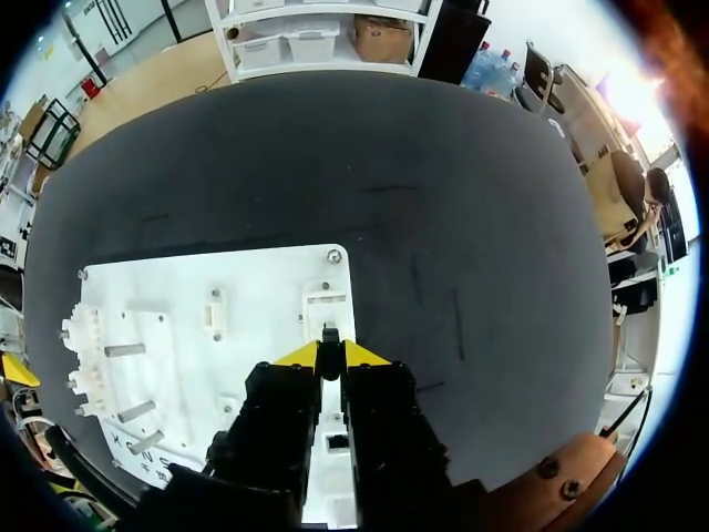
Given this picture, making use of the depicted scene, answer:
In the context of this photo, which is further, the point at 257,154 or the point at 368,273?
the point at 257,154

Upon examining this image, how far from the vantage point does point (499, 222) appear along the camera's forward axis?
7.04 inches

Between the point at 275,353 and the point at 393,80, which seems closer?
the point at 275,353

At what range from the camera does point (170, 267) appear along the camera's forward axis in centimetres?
15.1

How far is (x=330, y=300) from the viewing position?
0.131 m

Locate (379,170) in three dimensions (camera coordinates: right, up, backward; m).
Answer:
(0.031, 0.074, -0.183)

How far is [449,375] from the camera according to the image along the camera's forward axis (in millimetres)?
146

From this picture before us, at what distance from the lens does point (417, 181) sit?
0.599 feet

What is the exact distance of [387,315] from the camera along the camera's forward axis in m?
0.155

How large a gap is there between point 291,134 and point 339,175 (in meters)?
0.064

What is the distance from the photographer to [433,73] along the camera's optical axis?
3.474ft

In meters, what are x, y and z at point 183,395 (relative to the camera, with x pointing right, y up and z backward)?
(-0.122, -0.105, -0.128)

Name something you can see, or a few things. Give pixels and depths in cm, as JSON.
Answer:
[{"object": "small black connector", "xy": [329, 335], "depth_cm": 10.8}, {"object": "raised white socket block", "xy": [327, 302], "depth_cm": 13.1}]

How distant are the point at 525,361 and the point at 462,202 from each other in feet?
0.524

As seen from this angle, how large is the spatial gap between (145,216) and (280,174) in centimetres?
14.2

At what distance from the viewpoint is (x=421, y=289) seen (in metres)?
0.161

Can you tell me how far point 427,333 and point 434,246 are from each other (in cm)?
6.5

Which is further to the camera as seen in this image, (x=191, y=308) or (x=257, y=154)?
(x=257, y=154)
